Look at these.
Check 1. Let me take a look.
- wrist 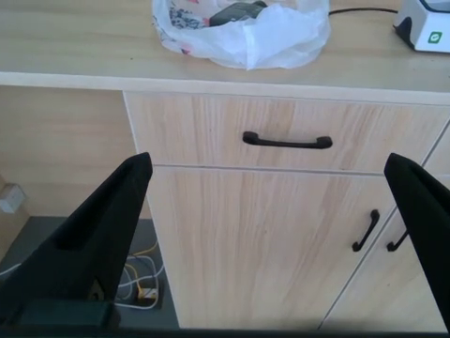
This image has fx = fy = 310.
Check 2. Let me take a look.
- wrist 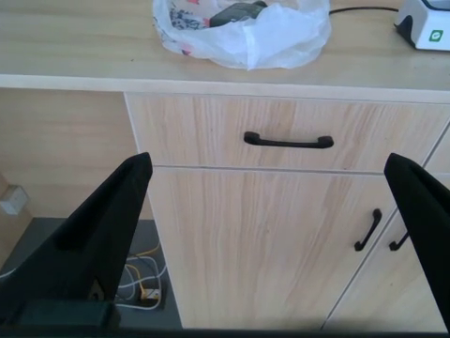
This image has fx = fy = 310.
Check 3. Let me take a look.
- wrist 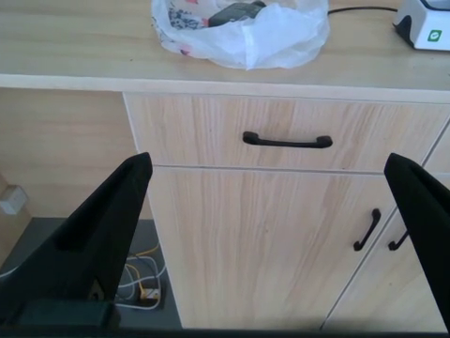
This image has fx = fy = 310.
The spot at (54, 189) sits 1274 mm from the camera.
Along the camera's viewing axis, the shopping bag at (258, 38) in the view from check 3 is 356 mm out.
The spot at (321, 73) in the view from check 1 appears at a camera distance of 420 mm.
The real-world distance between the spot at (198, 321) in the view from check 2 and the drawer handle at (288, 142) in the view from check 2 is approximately 730 mm.
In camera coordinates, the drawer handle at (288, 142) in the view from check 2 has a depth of 442 mm.
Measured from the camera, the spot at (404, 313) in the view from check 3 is 863 mm away.
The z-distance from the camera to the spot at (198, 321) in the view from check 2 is 945 mm.
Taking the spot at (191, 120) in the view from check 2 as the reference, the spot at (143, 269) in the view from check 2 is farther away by 784 mm.
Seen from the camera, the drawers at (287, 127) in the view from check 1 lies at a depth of 441 mm.
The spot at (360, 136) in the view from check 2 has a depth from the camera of 445 mm.
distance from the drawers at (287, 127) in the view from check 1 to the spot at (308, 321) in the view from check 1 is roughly 727 mm
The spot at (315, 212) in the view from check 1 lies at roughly 569 mm from the camera.
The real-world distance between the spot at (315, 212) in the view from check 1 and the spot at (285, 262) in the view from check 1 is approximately 183 mm.
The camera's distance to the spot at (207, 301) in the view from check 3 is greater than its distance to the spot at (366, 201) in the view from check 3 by 306 mm.
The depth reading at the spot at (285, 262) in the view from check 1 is 694 mm.
